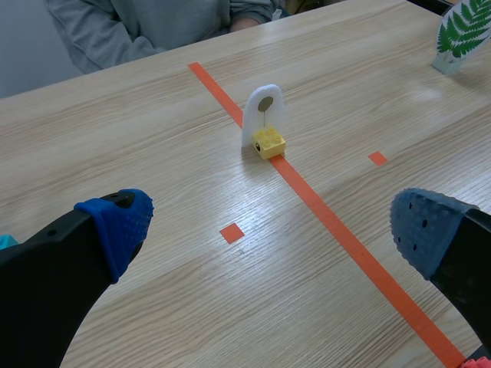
- If x runs from the photo's left edge rightward, is the yellow brick at (268, 142)'s x minus the fern card at (464, 32)'s x positive?
a. yes b. no
- b
- If the photo were flipped upside down, which of the yellow brick at (268, 142) or the fern card at (464, 32) would end up nearer the top edge?
a. the yellow brick b. the fern card
- a
- For a vector drawn from the yellow brick at (268, 142) to the fern card at (464, 32) in image coordinates, does its horizontal component point left or right?
a. right b. left
- a
